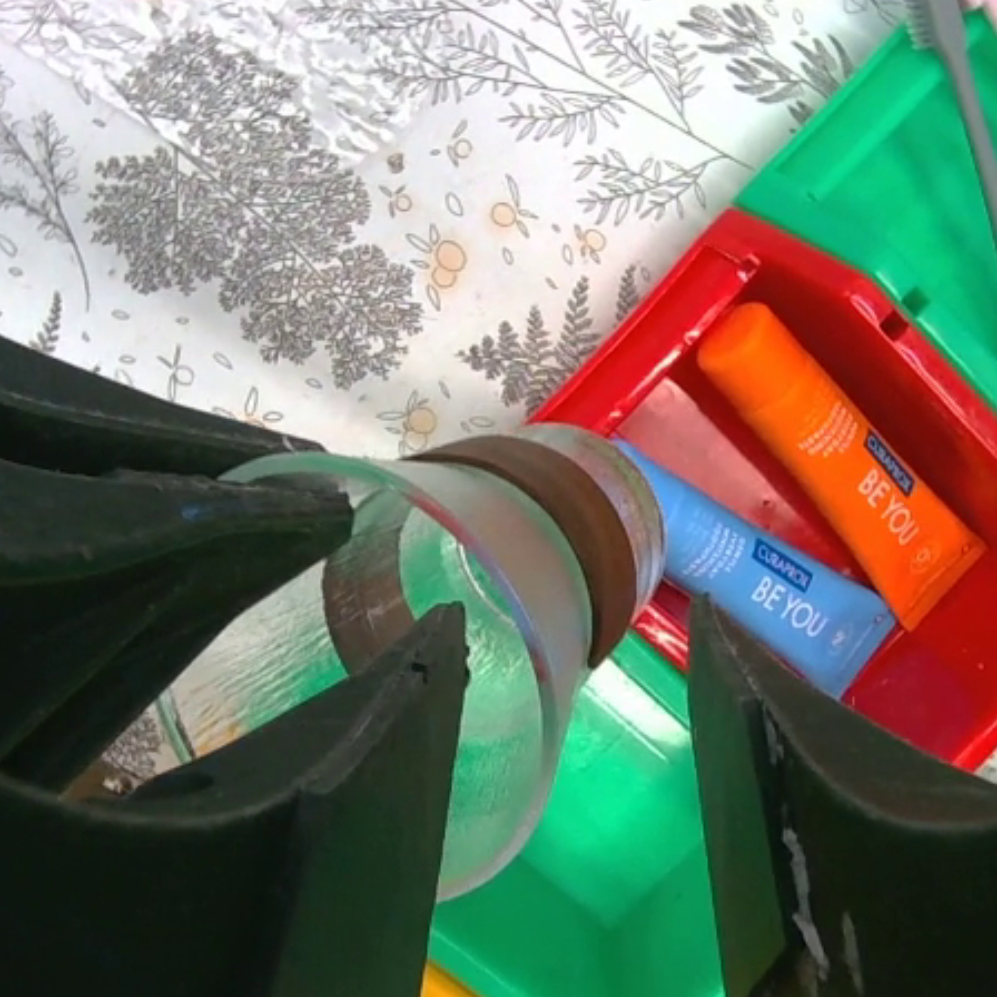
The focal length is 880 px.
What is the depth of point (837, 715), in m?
0.096
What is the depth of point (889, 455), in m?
0.303
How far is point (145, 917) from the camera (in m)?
0.049
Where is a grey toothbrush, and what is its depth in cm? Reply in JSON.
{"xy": [935, 16], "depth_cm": 26.3}
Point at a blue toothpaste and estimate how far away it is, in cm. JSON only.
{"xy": [817, 622], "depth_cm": 32.0}
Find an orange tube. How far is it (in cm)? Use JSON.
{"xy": [906, 539], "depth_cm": 31.9}
